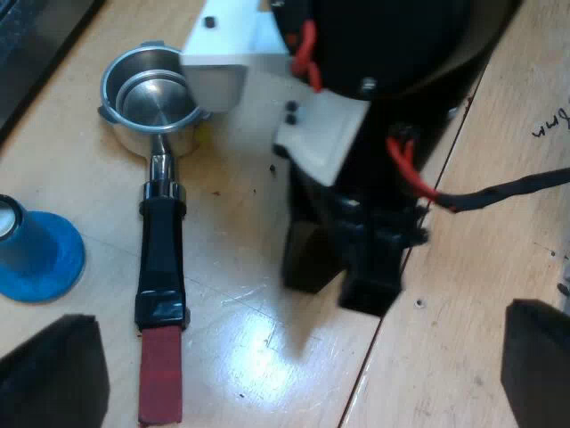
Along the viewing direction, how far away is the wooden table near (240, 356)? (Unit: cm)
The wooden table near (240, 356) lies at roughly 30.2 centimetres from the camera.
how far away is the metal holder near (153, 98) from the wooden boards near (418, 285)
(Unit: cm)
The actual distance between the wooden boards near (418, 285) and the metal holder near (153, 98) is close to 19.6 centimetres.
Note to self: check how much farther the metal holder near (153, 98) is from the camera than the blue tamper near (36, 254). (Unit: cm)
The metal holder near (153, 98) is farther from the camera than the blue tamper near (36, 254) by 5.9 centimetres.
The wooden boards near (418, 285) is how far from the camera? (Unit: cm)
Relative to the camera, the wooden boards near (418, 285) sits at a depth of 33.0 centimetres.
Please estimate how far the wooden table near (240, 356) lies from the blue tamper near (36, 254). (Unit: cm)
The straight-line distance between the wooden table near (240, 356) and the blue tamper near (36, 254) is 11.9 centimetres.
How far off is the spot at pixel (240, 126) from whoever took this picture? (Unit: cm)
The depth of the spot at pixel (240, 126) is 34.9 centimetres.
What depth would a depth sensor at the camera report for the spot at pixel (482, 78)? (Unit: cm)
The depth of the spot at pixel (482, 78) is 38.8 centimetres.
How far back from the lens is the spot at pixel (32, 54)? (Unit: cm)
The range from the camera to the spot at pixel (32, 54) is 30.2 centimetres.
